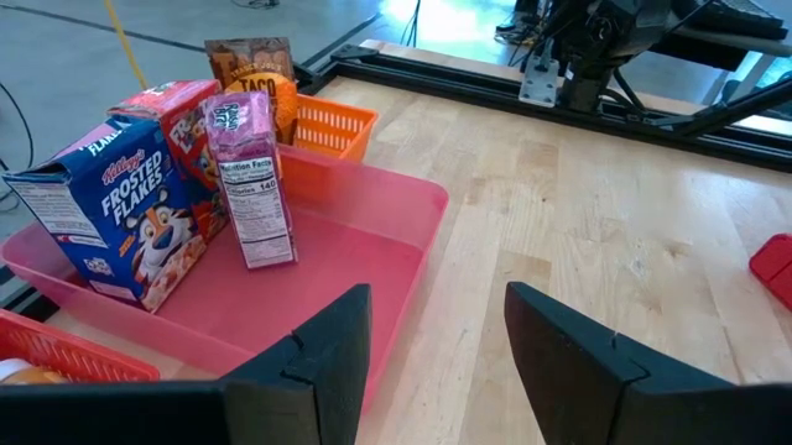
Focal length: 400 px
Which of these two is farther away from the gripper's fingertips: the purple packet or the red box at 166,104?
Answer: red box
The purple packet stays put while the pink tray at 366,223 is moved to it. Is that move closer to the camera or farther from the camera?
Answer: closer
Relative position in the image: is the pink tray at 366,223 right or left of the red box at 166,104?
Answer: right
